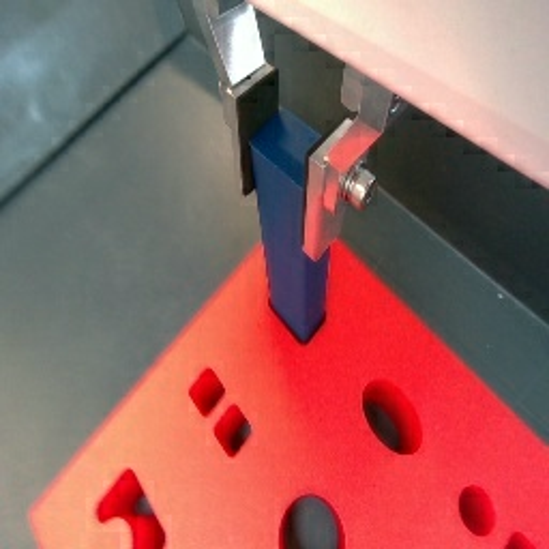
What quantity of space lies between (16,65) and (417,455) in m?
0.449

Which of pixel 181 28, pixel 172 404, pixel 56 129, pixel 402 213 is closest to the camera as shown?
pixel 172 404

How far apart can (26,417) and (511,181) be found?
38.9 cm

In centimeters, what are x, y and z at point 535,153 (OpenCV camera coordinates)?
(5.1, -1.7, 6.3)

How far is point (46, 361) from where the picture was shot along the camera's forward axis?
282 mm

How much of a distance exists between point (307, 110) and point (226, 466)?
0.852ft

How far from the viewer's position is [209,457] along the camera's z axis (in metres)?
0.196

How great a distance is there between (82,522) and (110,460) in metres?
0.027

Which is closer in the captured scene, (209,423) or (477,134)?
(477,134)

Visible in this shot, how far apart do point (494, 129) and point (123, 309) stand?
28.8cm

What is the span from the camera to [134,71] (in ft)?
1.293

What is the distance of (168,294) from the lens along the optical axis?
0.293 m

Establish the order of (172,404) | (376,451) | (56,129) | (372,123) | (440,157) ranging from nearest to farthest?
(372,123)
(376,451)
(172,404)
(440,157)
(56,129)

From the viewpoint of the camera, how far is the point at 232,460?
0.638 ft

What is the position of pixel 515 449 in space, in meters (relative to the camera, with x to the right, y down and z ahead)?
(0.137, 0.073, 0.184)

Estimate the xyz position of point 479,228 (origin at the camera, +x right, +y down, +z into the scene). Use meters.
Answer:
(0.165, -0.027, 0.260)

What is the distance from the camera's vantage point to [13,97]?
0.345 metres

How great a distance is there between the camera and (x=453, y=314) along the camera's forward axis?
0.865 ft

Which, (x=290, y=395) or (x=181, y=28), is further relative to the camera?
(x=181, y=28)

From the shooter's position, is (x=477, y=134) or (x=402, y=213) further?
(x=402, y=213)

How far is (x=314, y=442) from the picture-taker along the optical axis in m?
0.194

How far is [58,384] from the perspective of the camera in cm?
27.4

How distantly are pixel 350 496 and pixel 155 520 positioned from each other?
125 mm
